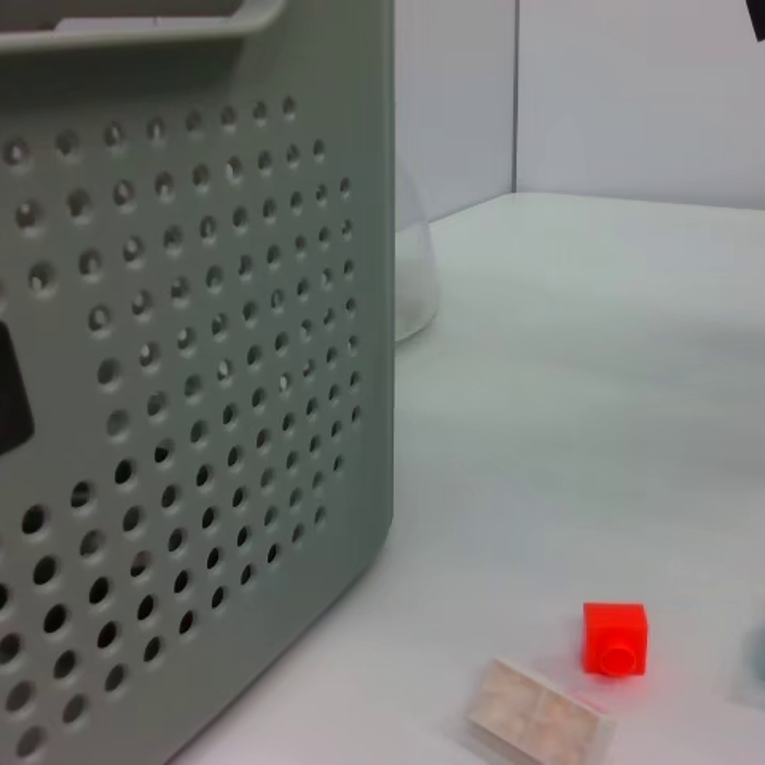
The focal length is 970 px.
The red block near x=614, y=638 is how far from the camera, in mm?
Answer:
The depth is 248 millimeters.
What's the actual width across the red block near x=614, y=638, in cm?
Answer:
About 1.6 centimeters.
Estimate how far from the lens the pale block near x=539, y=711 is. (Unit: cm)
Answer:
It's 22.5 centimeters away.
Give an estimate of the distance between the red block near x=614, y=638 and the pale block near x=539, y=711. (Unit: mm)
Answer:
Around 34 millimeters, point to point.
